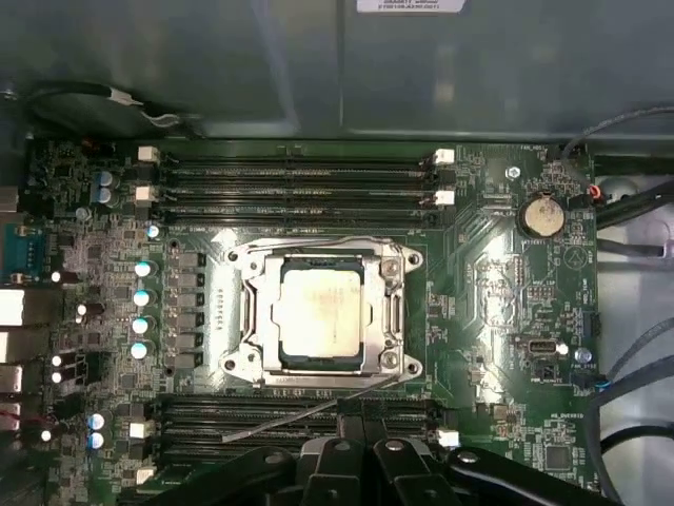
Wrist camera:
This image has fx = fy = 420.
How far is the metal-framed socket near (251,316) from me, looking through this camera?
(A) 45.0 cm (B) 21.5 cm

(B) 21.5 cm

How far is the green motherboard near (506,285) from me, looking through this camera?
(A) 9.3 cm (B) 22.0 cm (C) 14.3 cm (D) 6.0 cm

(B) 22.0 cm

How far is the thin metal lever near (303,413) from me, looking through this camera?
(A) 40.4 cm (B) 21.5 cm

(B) 21.5 cm

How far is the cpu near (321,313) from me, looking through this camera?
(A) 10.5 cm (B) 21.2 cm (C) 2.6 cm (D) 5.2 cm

(B) 21.2 cm

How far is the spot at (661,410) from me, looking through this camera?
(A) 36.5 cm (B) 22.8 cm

(B) 22.8 cm

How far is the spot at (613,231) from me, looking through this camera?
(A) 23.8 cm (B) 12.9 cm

(A) 23.8 cm

